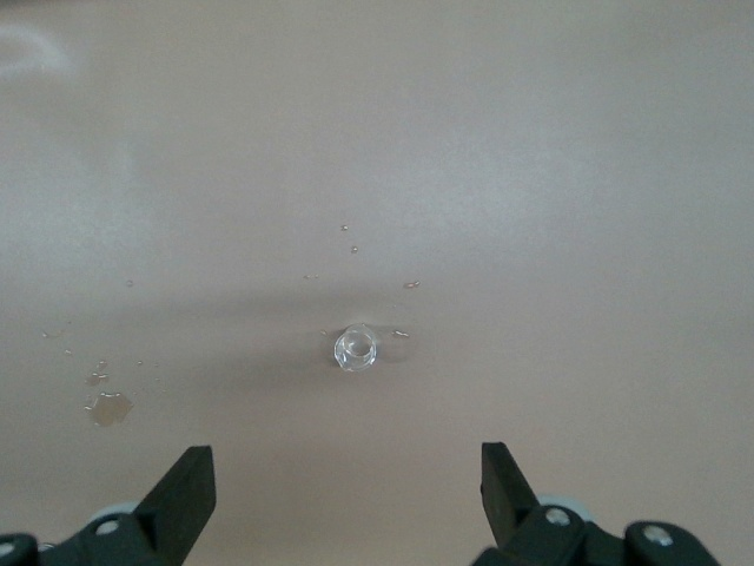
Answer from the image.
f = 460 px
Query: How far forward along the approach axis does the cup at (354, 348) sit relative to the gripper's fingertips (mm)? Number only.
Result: 442
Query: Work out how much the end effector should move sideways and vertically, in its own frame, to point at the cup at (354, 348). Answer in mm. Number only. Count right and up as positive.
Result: (-19, -77)
